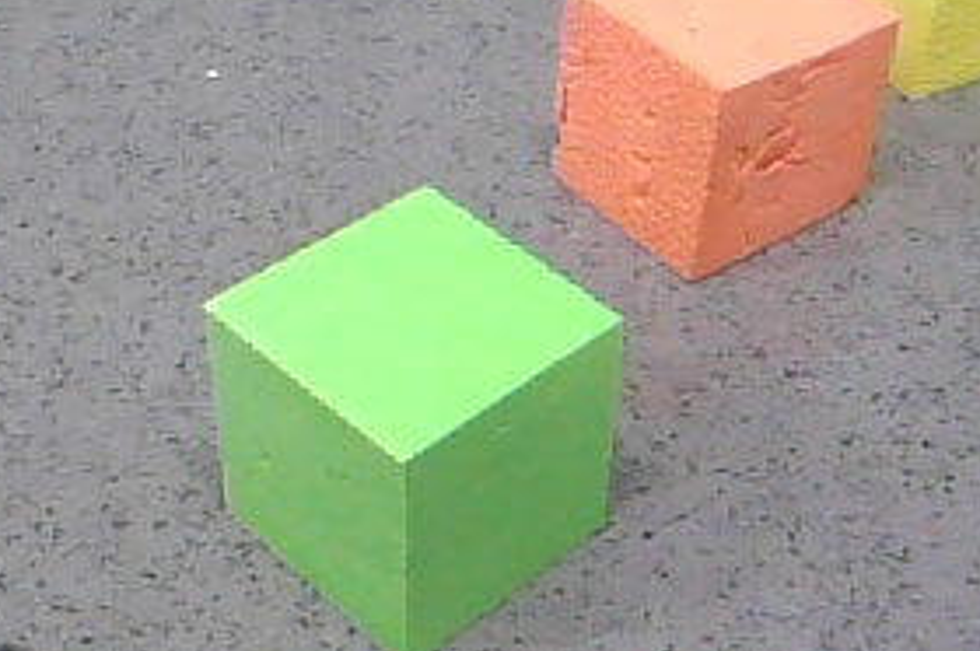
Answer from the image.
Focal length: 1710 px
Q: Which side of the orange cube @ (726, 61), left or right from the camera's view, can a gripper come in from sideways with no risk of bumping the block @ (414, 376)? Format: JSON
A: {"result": "right"}
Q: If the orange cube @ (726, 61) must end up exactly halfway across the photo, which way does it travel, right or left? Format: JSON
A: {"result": "left"}
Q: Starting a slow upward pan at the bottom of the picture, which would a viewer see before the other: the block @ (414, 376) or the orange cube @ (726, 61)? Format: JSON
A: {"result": "the block"}
